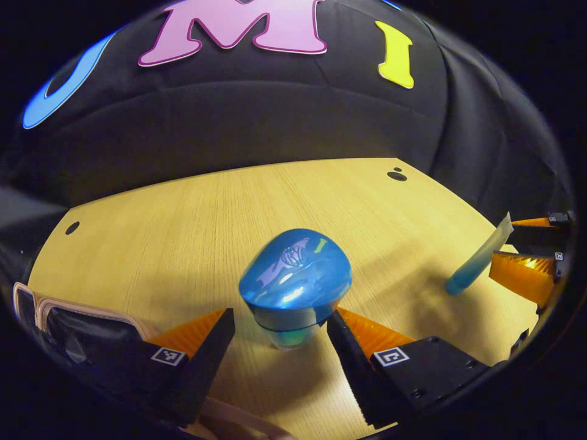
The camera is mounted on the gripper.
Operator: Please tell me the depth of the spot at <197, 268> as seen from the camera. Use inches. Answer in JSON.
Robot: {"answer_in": 8.7}
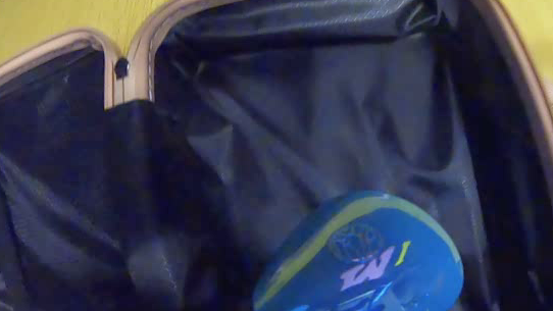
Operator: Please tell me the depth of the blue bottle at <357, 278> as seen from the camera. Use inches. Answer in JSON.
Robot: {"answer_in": 2.8}
